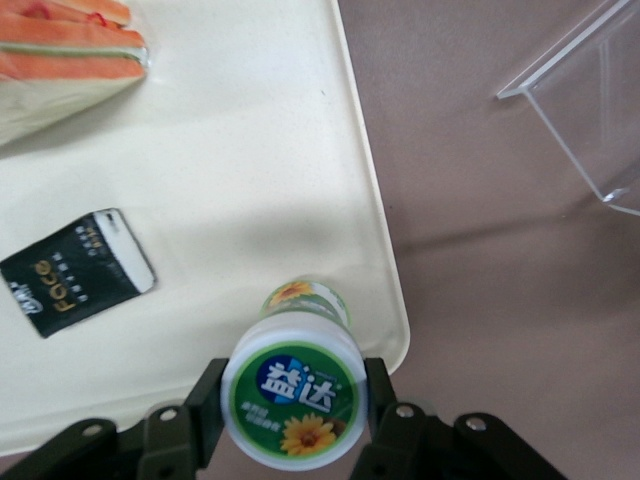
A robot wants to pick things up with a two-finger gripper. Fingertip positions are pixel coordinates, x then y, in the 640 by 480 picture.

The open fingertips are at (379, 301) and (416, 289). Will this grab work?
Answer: Yes

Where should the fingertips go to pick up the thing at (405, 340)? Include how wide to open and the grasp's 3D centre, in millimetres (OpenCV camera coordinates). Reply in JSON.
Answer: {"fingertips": [[375, 293], [418, 284]], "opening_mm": 27, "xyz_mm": [45, 30, 242]}

